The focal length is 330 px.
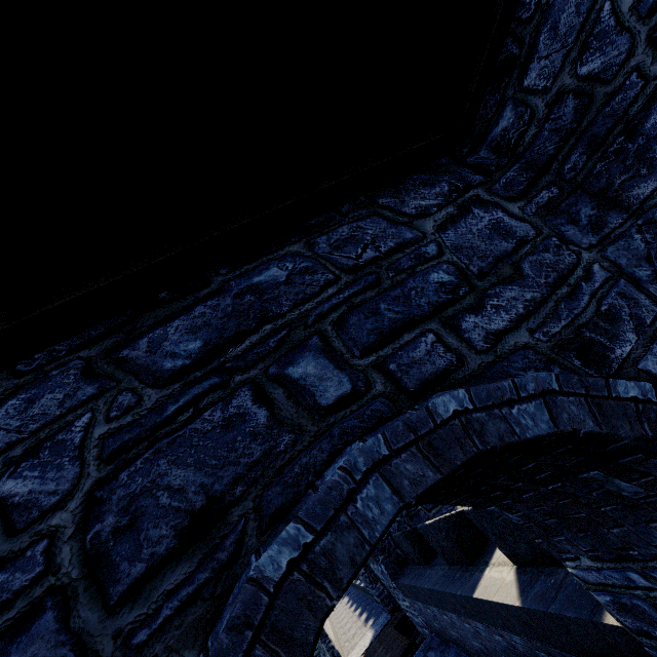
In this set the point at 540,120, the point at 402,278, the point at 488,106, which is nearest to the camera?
the point at 402,278

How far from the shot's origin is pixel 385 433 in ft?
4.74

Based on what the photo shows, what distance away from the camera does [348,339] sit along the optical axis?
6.05 feet

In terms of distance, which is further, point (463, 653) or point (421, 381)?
point (463, 653)

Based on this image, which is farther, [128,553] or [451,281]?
[451,281]

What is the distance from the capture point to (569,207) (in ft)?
8.66

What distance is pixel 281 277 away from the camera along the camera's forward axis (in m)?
2.10

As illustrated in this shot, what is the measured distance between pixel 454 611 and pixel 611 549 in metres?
6.10

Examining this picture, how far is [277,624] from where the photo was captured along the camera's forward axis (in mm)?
1064

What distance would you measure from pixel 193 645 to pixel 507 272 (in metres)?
2.47

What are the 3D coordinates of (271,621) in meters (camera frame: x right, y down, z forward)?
(-0.19, 0.95, 1.07)

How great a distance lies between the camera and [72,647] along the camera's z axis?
3.55ft

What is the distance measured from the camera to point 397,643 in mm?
13039

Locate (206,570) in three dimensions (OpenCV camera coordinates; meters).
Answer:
(-0.45, 0.89, 1.21)

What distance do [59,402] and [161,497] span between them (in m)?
0.72

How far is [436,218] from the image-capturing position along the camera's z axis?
2545 mm

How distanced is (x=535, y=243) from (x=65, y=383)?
3.06m

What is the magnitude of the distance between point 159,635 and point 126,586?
0.20m

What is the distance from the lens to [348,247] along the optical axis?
7.53ft

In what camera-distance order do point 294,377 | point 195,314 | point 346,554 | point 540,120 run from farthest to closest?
1. point 540,120
2. point 195,314
3. point 294,377
4. point 346,554

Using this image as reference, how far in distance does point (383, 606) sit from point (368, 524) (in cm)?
2037

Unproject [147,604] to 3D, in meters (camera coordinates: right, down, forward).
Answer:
(-0.64, 0.97, 1.15)

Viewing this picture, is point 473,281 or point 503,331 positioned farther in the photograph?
point 473,281
